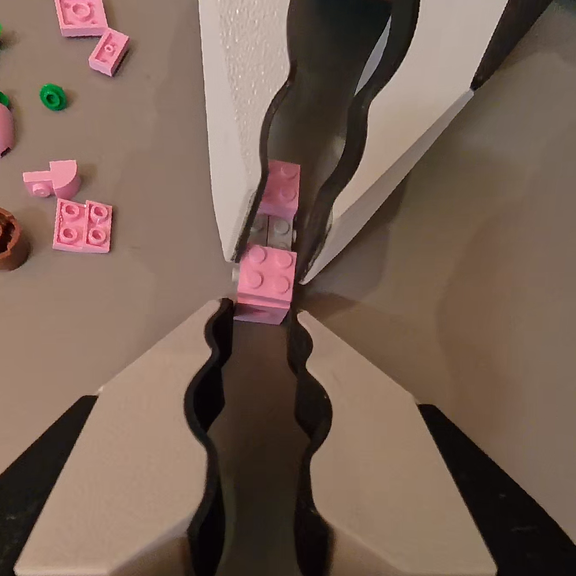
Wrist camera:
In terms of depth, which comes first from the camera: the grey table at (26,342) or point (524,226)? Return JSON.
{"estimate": "grey table at (26,342)"}
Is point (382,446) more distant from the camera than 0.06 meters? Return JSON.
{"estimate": true}
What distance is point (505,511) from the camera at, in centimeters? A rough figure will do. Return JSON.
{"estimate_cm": 7}
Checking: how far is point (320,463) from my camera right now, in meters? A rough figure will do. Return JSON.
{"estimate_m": 0.08}
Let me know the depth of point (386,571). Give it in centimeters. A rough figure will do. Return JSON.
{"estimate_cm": 6}
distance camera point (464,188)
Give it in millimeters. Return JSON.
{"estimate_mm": 197}
